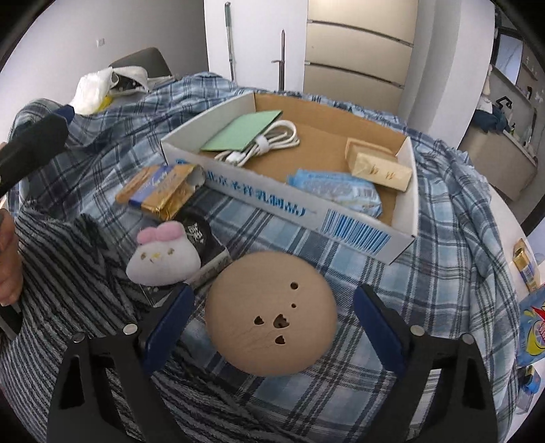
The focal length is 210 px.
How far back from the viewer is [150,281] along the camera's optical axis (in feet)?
0.32

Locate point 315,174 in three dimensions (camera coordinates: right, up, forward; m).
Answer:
(0.038, 0.045, 0.173)

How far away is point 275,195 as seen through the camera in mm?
155

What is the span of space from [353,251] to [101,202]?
274 millimetres

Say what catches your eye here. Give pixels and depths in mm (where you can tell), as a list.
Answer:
- striped cloth (65,273)
- white cable (262,143)
- green card (242,131): 229 mm
- tan carton (378,167): 165 mm
- blue tissue pack (337,191): 161 mm
- open cardboard box (307,218): 158 mm

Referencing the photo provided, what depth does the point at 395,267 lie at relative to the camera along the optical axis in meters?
0.15

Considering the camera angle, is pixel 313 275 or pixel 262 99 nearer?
pixel 313 275

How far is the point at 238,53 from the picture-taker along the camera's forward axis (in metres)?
1.22

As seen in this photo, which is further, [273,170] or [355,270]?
[273,170]

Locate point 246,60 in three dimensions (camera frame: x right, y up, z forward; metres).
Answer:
(-0.197, 1.322, 1.261)

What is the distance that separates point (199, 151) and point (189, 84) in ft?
0.90

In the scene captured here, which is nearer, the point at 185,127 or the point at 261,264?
the point at 261,264

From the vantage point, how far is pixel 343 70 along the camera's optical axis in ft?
2.56

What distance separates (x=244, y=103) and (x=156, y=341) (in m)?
0.31

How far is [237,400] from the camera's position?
93 millimetres

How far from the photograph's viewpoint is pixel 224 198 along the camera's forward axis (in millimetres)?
191

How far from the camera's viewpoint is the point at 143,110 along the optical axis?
0.981 feet

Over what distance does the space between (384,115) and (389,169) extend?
285 mm
